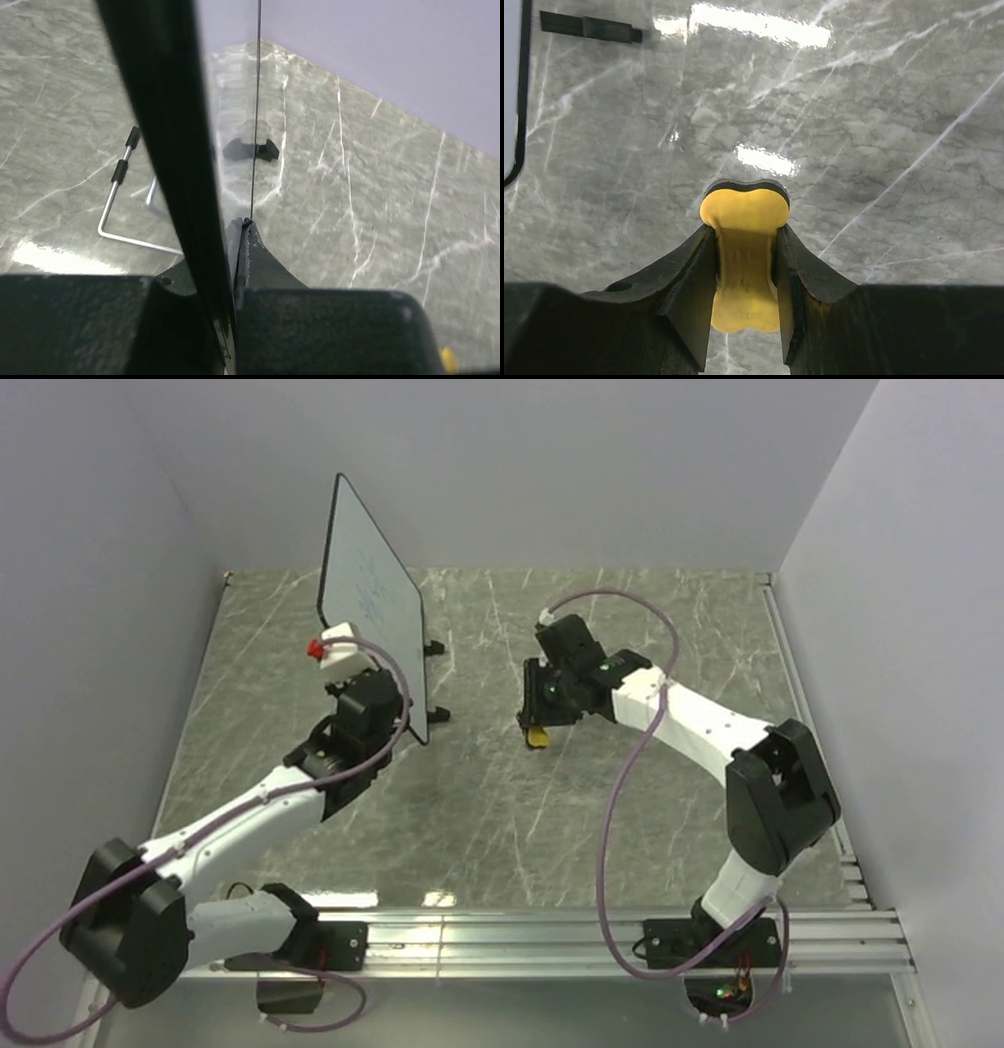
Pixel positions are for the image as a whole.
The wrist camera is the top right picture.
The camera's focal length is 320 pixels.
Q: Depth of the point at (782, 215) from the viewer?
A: The depth of the point at (782, 215) is 128 millimetres.
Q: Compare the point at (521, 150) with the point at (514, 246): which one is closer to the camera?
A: Of the point at (521, 150) and the point at (514, 246), nearest the camera position is the point at (521, 150).
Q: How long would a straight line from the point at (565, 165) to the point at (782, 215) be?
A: Going straight from the point at (565, 165) to the point at (782, 215) covers 271 millimetres.
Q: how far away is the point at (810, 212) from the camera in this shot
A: The point at (810, 212) appears at a camera distance of 242 millimetres.
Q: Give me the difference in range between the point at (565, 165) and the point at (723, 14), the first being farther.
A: In this image, the point at (565, 165) is behind the point at (723, 14) by roughly 94 millimetres.
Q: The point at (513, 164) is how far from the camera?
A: From the viewpoint of this photo, the point at (513, 164) is 209 millimetres away.
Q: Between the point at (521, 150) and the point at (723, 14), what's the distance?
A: The 3D distance between the point at (521, 150) and the point at (723, 14) comes to 163 millimetres.
